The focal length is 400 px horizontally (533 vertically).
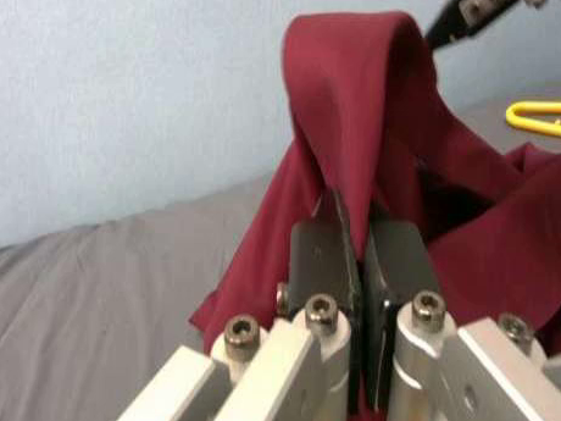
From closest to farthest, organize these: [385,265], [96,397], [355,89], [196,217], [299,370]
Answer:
[299,370] < [385,265] < [355,89] < [96,397] < [196,217]

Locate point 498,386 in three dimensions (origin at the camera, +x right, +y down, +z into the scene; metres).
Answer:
(0.037, 0.023, 0.065)

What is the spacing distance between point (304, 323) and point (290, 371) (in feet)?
0.060

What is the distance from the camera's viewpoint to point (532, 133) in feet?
1.627

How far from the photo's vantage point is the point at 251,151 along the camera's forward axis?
26.60 inches

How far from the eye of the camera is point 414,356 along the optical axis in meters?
0.085

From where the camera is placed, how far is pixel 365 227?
0.116 m

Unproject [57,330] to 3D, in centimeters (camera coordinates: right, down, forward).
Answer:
(-25.8, 10.5, 47.6)

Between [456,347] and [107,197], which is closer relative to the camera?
[456,347]

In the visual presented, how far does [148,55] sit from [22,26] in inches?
7.01

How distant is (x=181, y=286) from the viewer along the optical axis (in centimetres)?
47.3

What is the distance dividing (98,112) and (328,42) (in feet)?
1.945

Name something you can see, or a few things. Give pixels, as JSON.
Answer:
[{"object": "red garment", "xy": [506, 251]}]

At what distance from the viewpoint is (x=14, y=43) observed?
0.614 metres

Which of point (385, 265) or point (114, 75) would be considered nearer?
point (385, 265)

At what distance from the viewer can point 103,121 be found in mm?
654

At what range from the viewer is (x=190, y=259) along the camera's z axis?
50.6cm

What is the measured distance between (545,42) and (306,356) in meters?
0.737
